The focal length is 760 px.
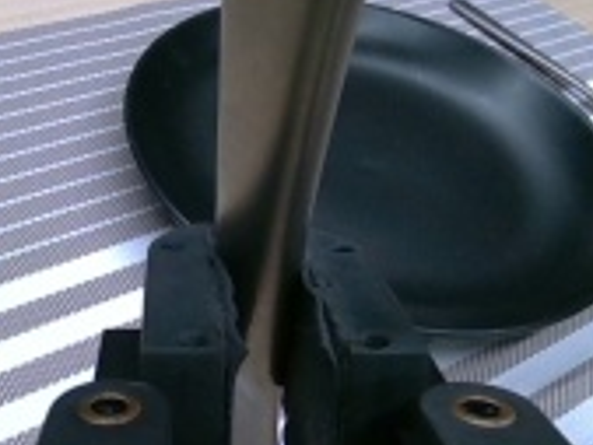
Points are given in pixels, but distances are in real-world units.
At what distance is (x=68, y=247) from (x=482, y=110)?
20.7 centimetres

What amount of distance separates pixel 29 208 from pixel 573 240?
0.21 meters

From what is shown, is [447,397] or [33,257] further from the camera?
[33,257]

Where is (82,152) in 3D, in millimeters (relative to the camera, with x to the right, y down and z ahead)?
(-91, -30, 315)

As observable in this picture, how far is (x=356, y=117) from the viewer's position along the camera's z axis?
0.36 m

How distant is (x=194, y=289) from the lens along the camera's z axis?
0.288ft

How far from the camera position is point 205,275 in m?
0.09

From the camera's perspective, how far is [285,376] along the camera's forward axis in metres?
0.10

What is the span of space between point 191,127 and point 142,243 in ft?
0.21

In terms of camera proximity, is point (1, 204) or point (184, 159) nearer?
point (1, 204)

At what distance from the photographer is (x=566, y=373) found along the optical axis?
0.29 meters

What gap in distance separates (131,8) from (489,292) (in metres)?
0.24

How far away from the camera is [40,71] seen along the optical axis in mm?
350

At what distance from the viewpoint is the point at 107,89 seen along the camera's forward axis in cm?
35.1

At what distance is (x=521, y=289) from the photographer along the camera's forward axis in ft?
0.97

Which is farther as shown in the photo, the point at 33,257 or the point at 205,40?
the point at 205,40

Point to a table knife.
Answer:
(289, 99)

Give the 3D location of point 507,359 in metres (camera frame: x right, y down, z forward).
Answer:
(0.075, 0.050, 0.288)
